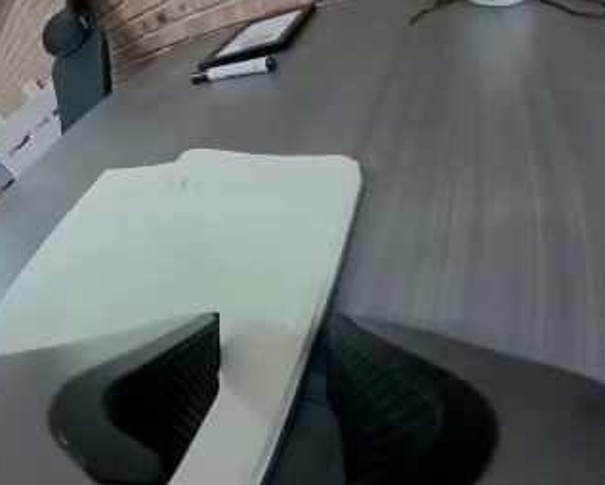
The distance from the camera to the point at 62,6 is 24.3 inches.
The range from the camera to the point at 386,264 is 5.2 inches.
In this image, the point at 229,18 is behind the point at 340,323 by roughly 16.6 inches.
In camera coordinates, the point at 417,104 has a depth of 7.4 inches.
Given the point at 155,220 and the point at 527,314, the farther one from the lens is the point at 155,220.
